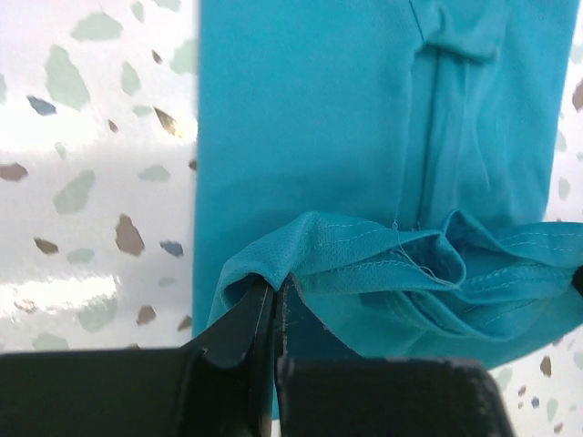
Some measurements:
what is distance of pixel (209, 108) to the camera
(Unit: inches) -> Roughly 6.9 in from the viewpoint.
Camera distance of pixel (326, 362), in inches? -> Pixel (326, 362) sits about 1.3 in away.
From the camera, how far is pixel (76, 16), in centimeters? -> Estimated at 15.3 cm.
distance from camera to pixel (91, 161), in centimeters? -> 16.3 cm or so.
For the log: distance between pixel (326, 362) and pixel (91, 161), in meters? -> approx 0.169 m
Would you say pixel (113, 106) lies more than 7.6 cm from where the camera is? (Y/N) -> Y
